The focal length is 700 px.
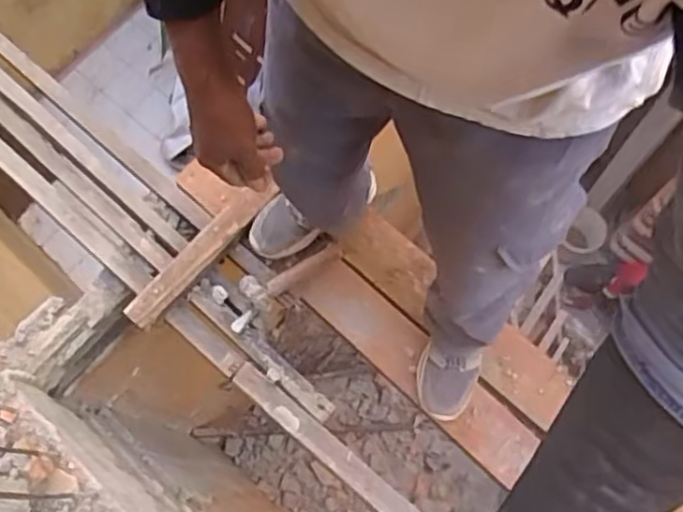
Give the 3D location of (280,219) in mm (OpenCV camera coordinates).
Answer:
(-119, -71, 1362)

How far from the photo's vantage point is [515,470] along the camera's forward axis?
1.327 meters

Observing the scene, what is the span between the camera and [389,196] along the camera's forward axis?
142.6 centimetres

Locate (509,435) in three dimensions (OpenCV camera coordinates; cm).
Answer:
(31.3, 33.7, 132.4)

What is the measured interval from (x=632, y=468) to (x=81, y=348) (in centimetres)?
129.1

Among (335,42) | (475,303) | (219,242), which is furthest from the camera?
(219,242)

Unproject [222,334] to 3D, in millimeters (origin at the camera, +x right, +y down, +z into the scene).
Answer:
(-233, 154, 1353)

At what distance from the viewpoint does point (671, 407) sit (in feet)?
1.171

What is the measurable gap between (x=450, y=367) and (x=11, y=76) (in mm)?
1148

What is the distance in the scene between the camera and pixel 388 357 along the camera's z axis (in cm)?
139.3

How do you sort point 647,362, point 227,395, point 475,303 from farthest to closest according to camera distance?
point 227,395
point 475,303
point 647,362

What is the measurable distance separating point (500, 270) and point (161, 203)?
83.3cm

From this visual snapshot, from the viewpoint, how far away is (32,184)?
4.537 feet

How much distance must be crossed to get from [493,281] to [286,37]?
0.404 metres

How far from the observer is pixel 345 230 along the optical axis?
4.621 ft

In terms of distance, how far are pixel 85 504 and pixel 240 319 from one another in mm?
428

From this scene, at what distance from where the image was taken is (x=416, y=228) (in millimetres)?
1439

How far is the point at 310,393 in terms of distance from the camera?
1328mm

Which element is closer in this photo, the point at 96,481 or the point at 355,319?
the point at 96,481

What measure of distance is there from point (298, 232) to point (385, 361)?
1.016 feet

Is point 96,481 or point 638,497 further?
point 96,481

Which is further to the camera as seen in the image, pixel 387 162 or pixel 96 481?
pixel 387 162

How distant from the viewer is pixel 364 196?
55.39 inches
